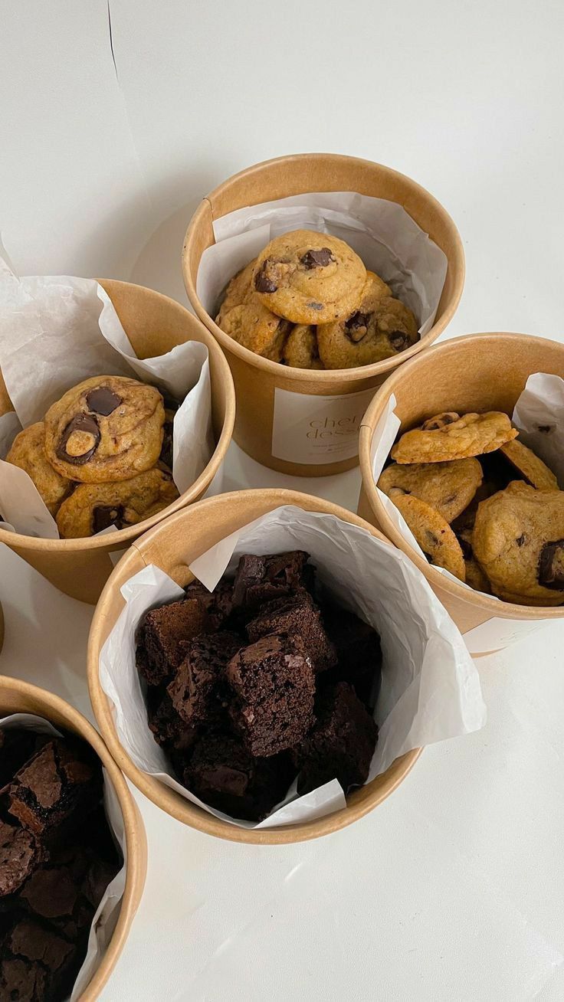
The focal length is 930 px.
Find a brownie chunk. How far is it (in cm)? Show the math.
Pixel: (271, 693)
Edge pixels: (267, 755), (274, 634)
Span in pixels = sqrt((274 - 267)**2 + (755 - 634)**2) = 121 px
Real span ~ 4.0 cm
Distance = focal length * real span / span in pixels = 930 * 4.0 / 121 = 30.7 cm
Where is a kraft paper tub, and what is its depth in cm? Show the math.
Pixel: (166, 556)
Edge pixels: (178, 514), (266, 842)
Span in pixels = sqrt((266 - 178)**2 + (842 - 514)**2) = 340 px
Real span ~ 11.4 cm
Distance = focal length * real span / span in pixels = 930 * 11.4 / 340 = 31.2 cm
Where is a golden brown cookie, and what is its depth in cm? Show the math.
Pixel: (454, 438)
Edge pixels: (390, 453), (515, 428)
Span in pixels = sqrt((515 - 390)**2 + (453 - 428)**2) = 127 px
Real span ~ 5.0 cm
Distance = focal length * real span / span in pixels = 930 * 5.0 / 127 = 36.6 cm
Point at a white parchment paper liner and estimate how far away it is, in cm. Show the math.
Pixel: (364, 589)
Edge pixels: (105, 643), (466, 649)
Span in pixels = sqrt((466 - 105)**2 + (649 - 643)**2) = 361 px
Real span ~ 12.5 cm
Distance = focal length * real span / span in pixels = 930 * 12.5 / 361 = 32.2 cm
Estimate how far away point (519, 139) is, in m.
0.50
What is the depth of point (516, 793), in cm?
38.9
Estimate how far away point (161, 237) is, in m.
0.45
